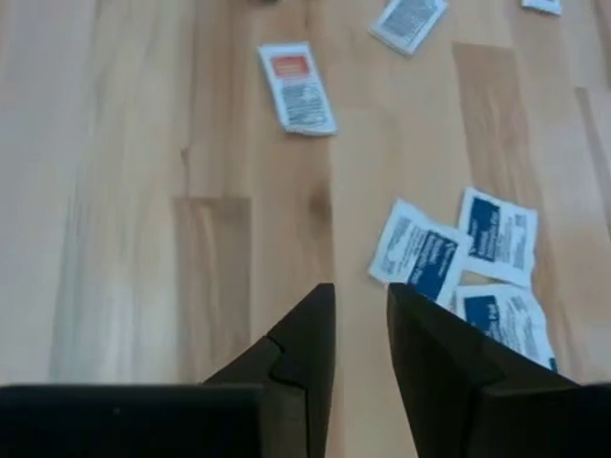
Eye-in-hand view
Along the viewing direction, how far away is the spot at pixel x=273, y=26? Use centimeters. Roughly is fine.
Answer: Roughly 25 cm.
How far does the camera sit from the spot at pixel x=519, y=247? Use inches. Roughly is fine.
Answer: Roughly 9 in.
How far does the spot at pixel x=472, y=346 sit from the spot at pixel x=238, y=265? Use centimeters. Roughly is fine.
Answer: Roughly 15 cm.
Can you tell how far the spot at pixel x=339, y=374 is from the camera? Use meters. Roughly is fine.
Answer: Roughly 0.20 m.
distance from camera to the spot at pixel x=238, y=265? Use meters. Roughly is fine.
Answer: Roughly 0.21 m.
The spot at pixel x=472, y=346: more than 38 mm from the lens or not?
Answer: Yes.
